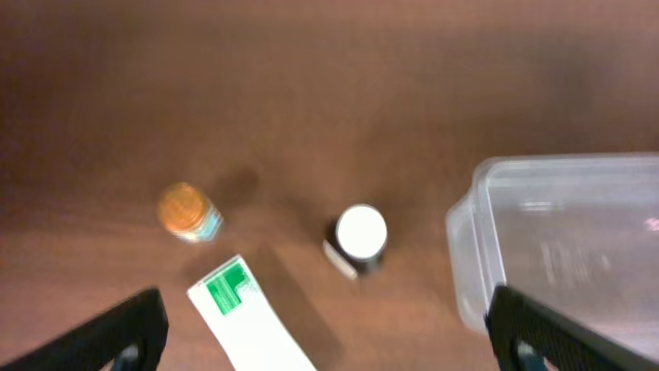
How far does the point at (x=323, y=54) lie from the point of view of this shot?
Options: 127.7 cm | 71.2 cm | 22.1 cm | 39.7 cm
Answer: 39.7 cm
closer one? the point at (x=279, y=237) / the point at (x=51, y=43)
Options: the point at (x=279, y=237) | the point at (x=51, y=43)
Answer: the point at (x=279, y=237)
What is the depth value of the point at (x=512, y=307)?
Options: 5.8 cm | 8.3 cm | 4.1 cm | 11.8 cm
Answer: 8.3 cm
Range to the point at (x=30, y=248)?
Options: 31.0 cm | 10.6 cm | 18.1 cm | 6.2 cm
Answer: 31.0 cm
